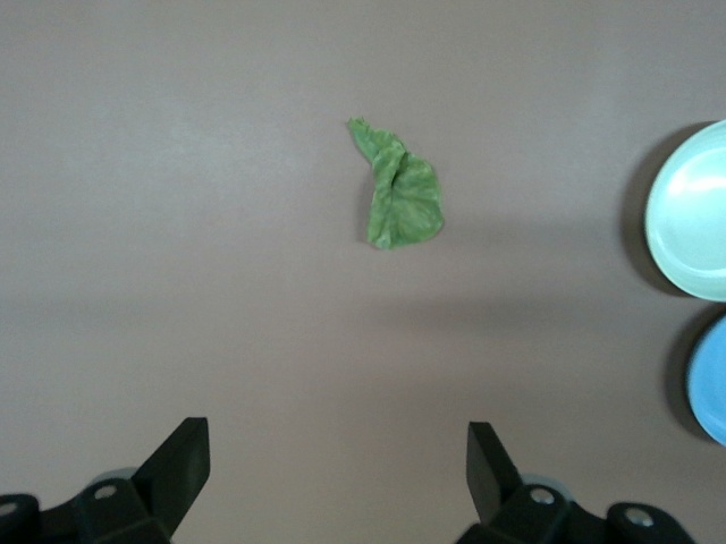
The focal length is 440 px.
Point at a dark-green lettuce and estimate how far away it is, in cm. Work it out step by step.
Pixel: (397, 190)
Opposite edges: (389, 131), (408, 244)
Size in pixels = √((408 - 389)² + (244 - 131)²) = 115 px
Actual size ≈ 12.4 cm
Distance = focal length × actual size / size in pixels = 440 × 12.4 / 115 = 47.4 cm
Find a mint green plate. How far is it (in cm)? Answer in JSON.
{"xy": [692, 217], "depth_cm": 48.6}
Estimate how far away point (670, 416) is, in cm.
54.3
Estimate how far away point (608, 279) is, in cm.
51.0
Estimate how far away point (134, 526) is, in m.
0.087
